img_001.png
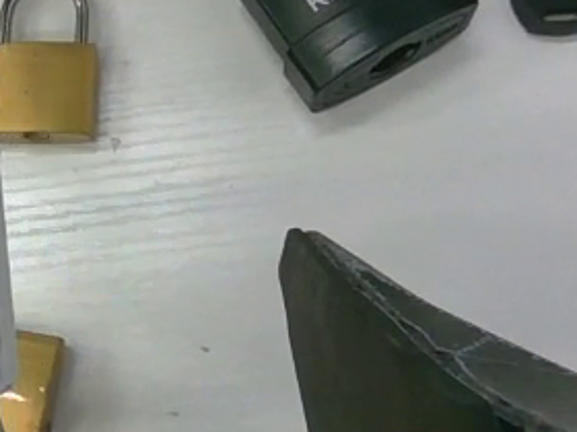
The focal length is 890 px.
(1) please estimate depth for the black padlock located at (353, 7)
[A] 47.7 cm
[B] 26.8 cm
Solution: [B]
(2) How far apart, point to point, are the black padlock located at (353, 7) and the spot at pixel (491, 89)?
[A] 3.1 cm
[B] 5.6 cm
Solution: [B]
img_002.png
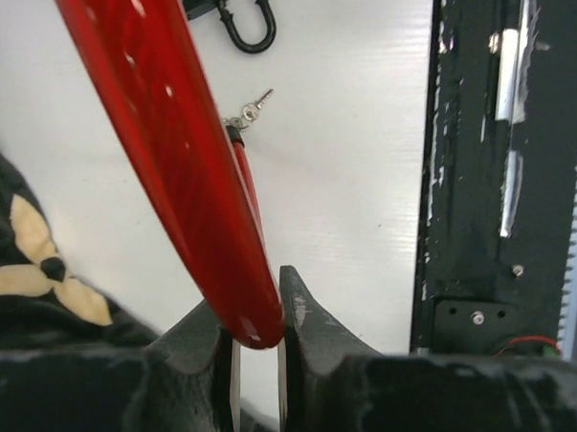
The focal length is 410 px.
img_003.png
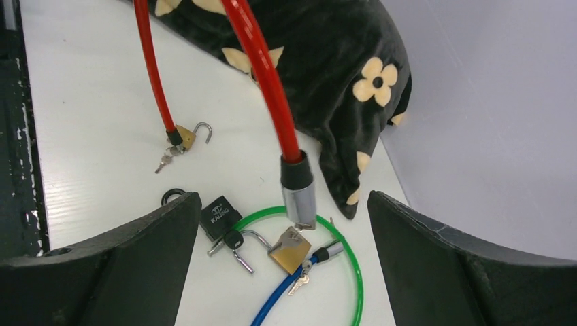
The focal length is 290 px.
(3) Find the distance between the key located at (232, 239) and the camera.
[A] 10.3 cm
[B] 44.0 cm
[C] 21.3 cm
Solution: [B]
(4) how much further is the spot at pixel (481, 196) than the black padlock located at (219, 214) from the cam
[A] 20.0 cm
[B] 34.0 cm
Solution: [A]
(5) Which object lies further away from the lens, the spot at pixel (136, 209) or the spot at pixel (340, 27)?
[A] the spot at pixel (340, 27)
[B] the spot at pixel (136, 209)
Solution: [A]
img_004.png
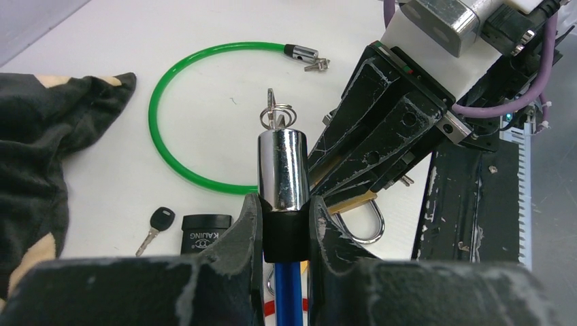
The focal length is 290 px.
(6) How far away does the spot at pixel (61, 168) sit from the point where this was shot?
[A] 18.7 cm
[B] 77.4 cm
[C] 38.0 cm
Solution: [C]
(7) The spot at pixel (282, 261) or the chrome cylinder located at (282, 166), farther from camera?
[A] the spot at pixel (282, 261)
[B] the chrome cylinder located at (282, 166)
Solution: [B]
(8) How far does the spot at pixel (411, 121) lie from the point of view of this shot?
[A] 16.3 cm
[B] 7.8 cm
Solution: [A]
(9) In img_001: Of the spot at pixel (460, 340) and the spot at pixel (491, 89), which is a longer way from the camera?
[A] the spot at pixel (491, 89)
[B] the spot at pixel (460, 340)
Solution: [A]
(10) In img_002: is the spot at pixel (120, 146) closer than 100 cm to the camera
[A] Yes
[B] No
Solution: [A]
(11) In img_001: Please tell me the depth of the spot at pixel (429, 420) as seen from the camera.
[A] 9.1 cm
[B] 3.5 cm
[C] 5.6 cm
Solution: [A]
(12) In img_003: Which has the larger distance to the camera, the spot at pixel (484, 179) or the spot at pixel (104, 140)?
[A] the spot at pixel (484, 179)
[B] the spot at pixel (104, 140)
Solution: [A]
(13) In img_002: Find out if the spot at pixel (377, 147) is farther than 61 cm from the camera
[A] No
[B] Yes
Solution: [A]
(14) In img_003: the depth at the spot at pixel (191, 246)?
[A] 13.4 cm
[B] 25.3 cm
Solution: [A]
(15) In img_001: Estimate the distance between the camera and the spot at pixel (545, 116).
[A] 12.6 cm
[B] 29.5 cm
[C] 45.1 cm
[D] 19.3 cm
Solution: [B]
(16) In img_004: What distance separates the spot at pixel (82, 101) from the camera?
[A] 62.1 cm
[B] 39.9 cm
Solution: [B]
